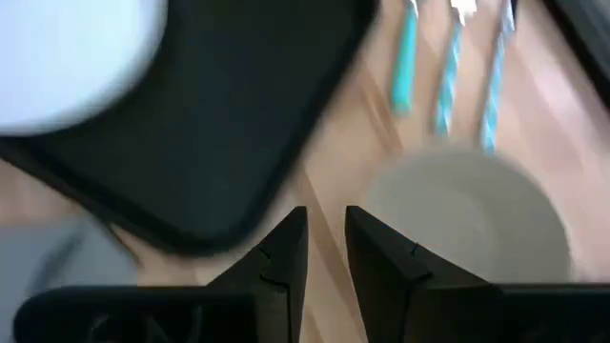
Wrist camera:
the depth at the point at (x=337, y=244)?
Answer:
approximately 11.8in
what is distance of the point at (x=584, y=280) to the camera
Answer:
approximately 11.6in
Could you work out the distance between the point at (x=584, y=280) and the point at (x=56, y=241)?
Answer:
approximately 20.0in
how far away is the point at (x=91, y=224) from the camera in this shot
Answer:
approximately 11.8in
